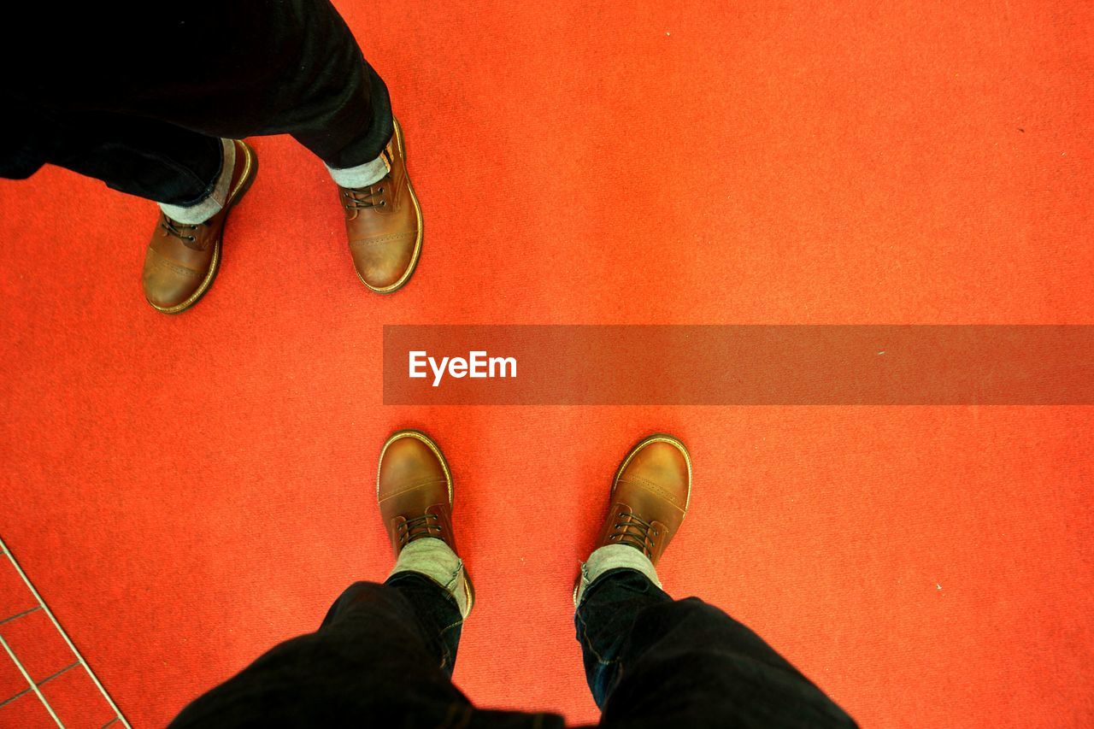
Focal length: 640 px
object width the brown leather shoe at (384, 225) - 11 cm
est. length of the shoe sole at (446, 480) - 30 cm
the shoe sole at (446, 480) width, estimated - 12 cm
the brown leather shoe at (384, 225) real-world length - 27 cm
